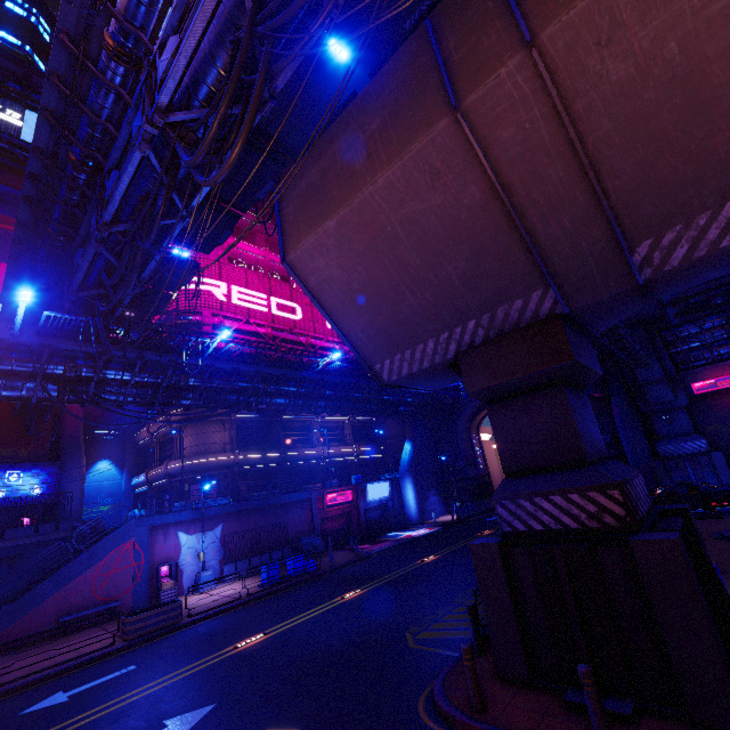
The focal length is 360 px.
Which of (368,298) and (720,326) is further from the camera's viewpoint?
(720,326)

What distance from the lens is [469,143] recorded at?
7.21m

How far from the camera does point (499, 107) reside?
672 cm

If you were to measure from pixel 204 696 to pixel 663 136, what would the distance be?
16.1 meters

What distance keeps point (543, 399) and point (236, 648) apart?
1306 centimetres

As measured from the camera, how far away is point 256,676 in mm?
10297

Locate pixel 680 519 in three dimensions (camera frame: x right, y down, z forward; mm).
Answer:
(6987, 3424, 8086)

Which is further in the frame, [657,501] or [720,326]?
[720,326]

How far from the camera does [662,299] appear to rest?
20359mm

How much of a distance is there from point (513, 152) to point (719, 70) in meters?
2.92

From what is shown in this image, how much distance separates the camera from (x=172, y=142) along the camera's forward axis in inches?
382

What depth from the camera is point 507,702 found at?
711cm

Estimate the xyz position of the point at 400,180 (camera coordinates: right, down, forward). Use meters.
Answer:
(0.80, -4.08, 8.09)

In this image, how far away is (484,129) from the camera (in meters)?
6.99

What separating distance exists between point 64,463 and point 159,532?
14206 mm

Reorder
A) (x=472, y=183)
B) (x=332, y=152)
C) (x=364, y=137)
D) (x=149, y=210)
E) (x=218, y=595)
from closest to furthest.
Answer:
(x=472, y=183) → (x=364, y=137) → (x=332, y=152) → (x=149, y=210) → (x=218, y=595)

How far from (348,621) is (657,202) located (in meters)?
15.3

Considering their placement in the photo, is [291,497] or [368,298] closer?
[368,298]

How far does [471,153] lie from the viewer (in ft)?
23.9

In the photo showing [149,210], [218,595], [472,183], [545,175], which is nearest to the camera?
[545,175]

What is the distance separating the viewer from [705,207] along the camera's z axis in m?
6.45

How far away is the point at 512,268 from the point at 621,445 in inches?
1184

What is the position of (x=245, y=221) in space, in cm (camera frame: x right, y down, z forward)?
(-1393, -1673, 4266)
